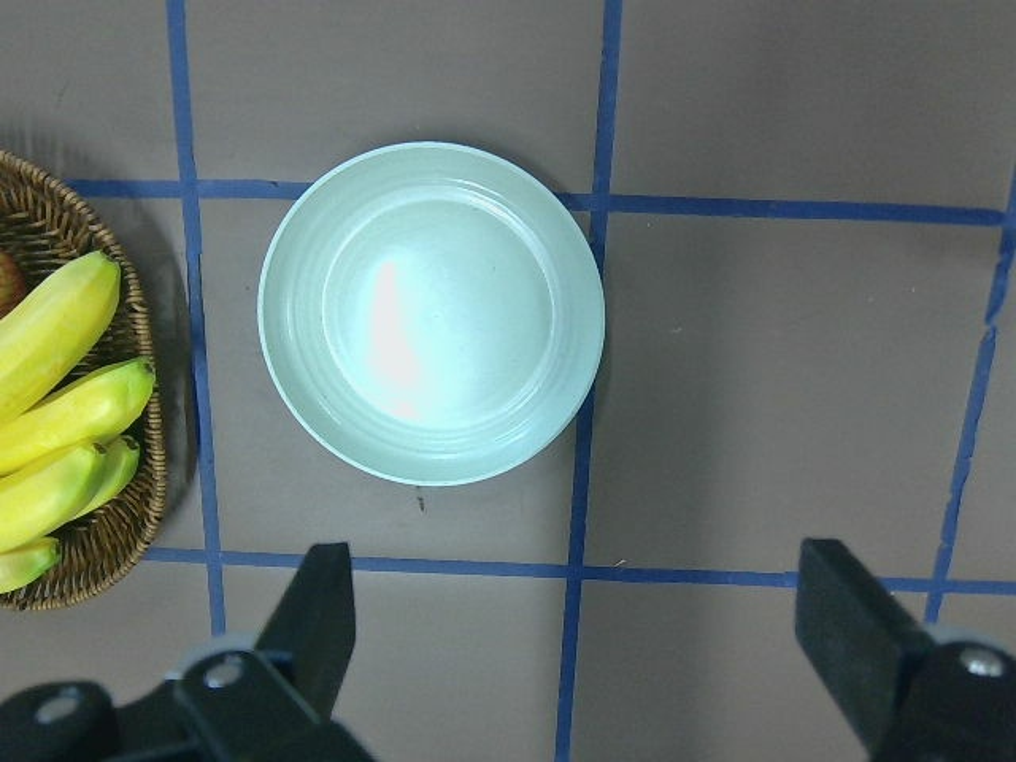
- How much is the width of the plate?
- 198 millimeters
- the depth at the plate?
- 441 millimeters
